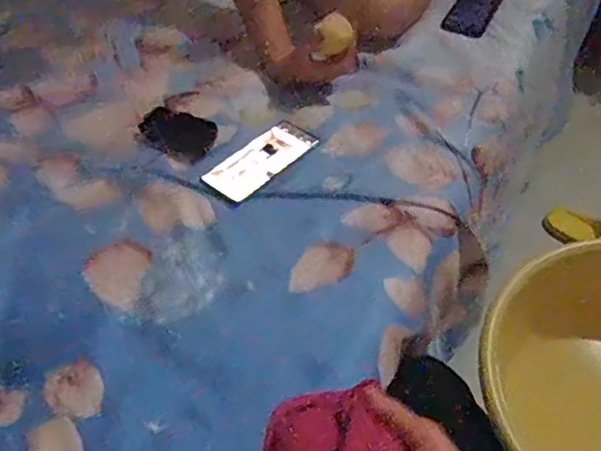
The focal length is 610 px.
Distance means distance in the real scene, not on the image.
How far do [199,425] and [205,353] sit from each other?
0.08m

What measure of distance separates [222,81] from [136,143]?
7.12 inches

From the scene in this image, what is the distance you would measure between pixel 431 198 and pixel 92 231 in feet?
1.40

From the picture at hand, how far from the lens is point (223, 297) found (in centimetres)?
71.6

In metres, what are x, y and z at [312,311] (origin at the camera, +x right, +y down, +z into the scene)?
(0.016, 0.098, 0.703)

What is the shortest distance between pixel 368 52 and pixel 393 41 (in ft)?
0.16

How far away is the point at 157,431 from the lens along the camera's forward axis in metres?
0.62

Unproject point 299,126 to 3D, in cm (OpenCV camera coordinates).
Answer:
(0.1, -14.5, 90.6)

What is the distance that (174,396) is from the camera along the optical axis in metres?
0.64

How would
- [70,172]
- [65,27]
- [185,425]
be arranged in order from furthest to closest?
1. [65,27]
2. [70,172]
3. [185,425]

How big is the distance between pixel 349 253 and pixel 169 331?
0.722 feet

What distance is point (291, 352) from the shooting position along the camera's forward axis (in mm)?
681

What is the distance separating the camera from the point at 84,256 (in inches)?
30.01

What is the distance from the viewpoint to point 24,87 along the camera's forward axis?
1.02 m

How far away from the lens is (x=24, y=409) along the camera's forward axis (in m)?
0.64

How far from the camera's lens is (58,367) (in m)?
0.67

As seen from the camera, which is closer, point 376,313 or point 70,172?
point 376,313

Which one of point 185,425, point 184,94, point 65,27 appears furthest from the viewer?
point 65,27

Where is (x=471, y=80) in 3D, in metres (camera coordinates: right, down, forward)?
(0.283, -0.240, 0.986)

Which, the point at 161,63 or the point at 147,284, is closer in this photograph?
the point at 147,284

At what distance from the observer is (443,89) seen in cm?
99.2

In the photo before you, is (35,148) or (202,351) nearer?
(202,351)

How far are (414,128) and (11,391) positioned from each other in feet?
1.93
